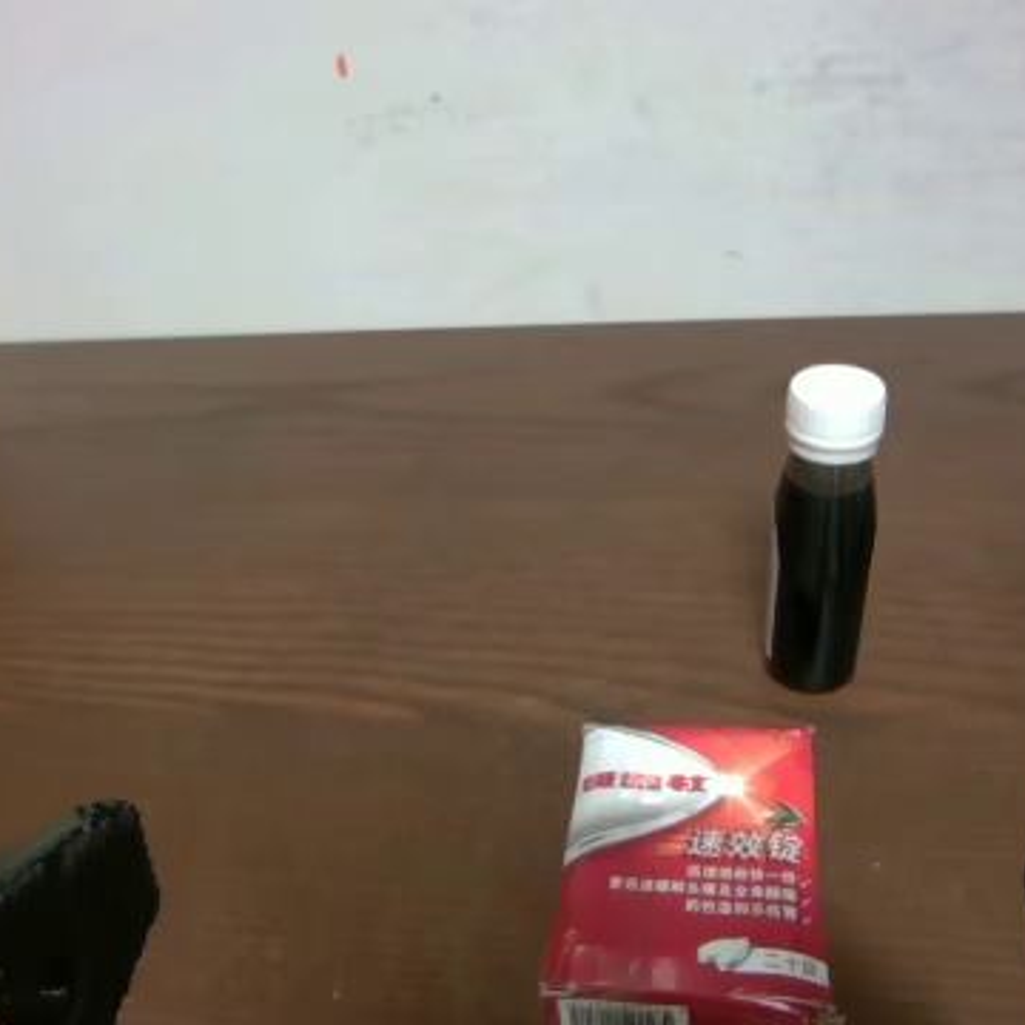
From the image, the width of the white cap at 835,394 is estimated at 2.9 cm.
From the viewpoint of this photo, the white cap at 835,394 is 28.1 cm away.
